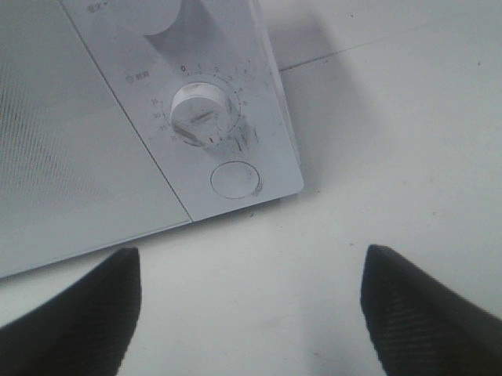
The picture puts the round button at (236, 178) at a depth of 28 cm.
